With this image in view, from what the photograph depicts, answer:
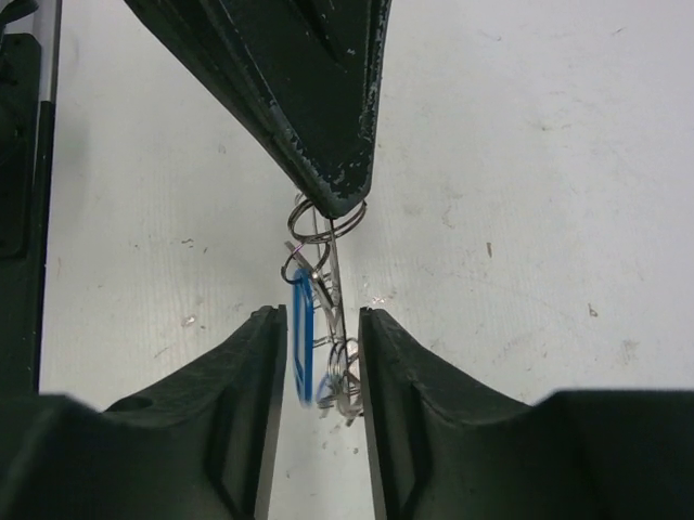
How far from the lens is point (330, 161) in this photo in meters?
0.11

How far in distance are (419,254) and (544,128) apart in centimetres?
16.3

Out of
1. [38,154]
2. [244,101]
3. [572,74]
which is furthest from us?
[572,74]

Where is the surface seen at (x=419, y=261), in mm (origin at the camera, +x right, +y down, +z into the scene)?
(56, 1, 373)

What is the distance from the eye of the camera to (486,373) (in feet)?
1.16

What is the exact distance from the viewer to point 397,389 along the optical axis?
0.08 metres

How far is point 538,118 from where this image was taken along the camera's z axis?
1.361 ft

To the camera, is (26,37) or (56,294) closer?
(56,294)

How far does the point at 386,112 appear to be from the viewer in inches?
15.98

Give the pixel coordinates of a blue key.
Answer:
[301,325]

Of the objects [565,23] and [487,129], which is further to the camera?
[565,23]

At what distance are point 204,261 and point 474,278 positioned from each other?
0.21m

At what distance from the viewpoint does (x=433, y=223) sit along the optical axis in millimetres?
382

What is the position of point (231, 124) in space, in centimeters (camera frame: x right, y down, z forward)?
(-9.7, -11.4, 39.3)

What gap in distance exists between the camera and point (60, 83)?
1.286 ft

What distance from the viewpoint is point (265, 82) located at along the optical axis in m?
0.10

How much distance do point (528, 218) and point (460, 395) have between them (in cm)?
34.2
